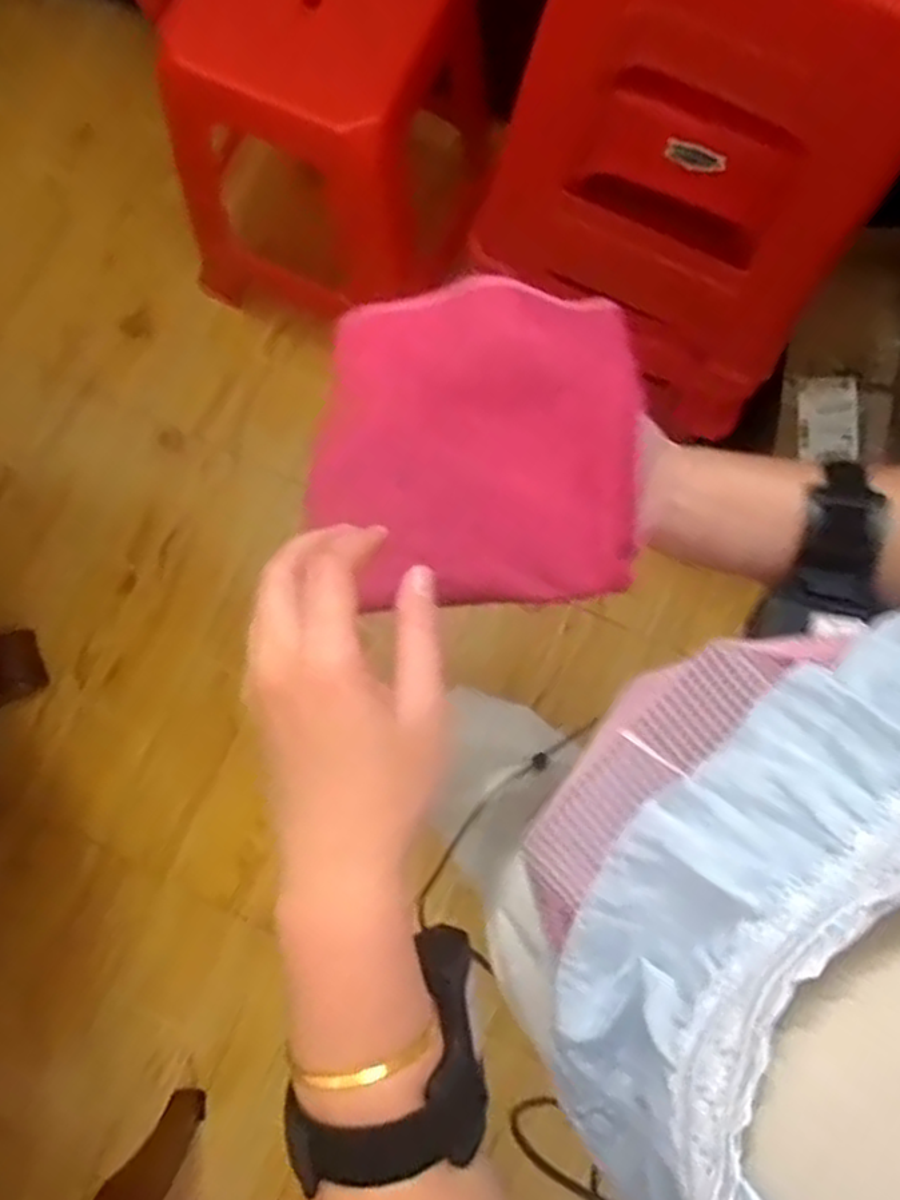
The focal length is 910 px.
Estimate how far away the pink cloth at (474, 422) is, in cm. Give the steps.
Edges: (313, 452), (637, 450)
True size: about 15.6 cm
Apparent size = sqrt((637 - 313)^2 + (452 - 450)^2) = 324 px
Distance from the camera = focal length * true size / apparent size = 910 * 15.6 / 324 = 43.8 cm
